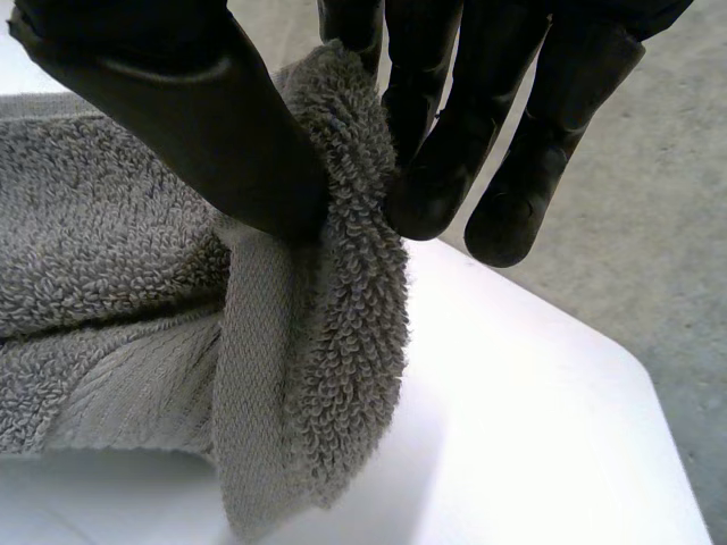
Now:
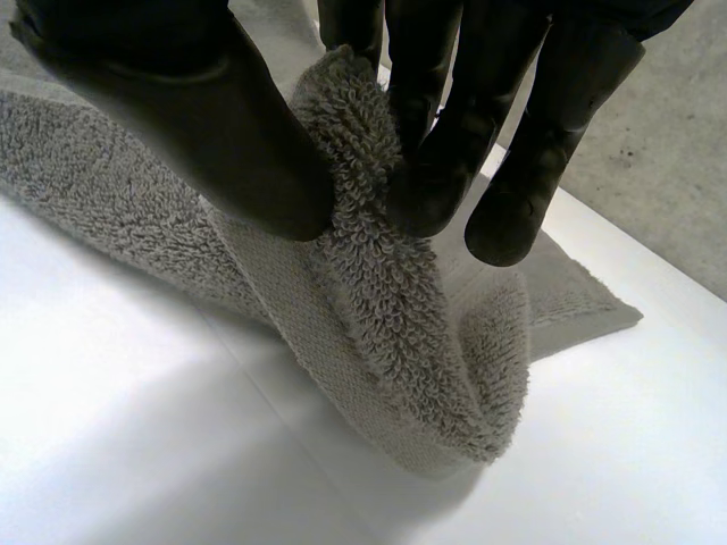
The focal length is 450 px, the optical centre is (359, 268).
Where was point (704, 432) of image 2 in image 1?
[427, 370]
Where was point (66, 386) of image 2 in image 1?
out of view
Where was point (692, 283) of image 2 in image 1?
[449, 250]
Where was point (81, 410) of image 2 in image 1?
out of view
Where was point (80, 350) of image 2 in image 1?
out of view
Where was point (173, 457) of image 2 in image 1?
out of view
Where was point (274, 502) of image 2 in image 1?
out of view
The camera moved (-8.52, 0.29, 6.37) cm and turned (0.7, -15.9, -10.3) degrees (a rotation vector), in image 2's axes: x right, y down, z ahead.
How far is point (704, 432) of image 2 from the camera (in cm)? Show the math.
Same point in image 1: (427, 370)
Lens distortion: small
With the camera's turn undone = (427, 370) rotated by (-0.7, 15.9, 10.3) degrees = (541, 407)
Shift in x = 541 - 704 = -163 px
Pixels from centre = 541 - 359 = 182 px
Depth = (focal length * move right - pixels from centre * move ahead) / shift = (450 * (-8.52) - 182 * 6.37) / (-163) = (-3834 - 1159.34) / (-163) = -4993.34 / (-163) = 30.6 cm
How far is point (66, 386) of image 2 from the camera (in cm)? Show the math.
Same point in image 1: out of view, so can't triangulate
Depth by eye ~ 15.2 cm
